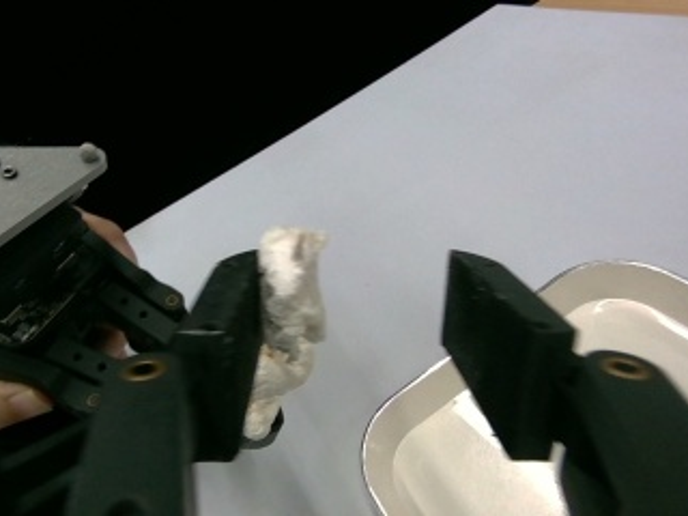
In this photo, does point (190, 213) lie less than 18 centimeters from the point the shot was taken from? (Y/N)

N

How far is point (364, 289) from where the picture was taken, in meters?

Its depth is about 0.281 meters.

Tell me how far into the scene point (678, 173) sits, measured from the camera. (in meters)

Around 0.257 meters.

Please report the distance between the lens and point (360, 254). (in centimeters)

30.5 centimeters.

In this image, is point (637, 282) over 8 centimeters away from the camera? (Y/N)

Y

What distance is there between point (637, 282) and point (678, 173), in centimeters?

Straight line: 9.2 centimeters.

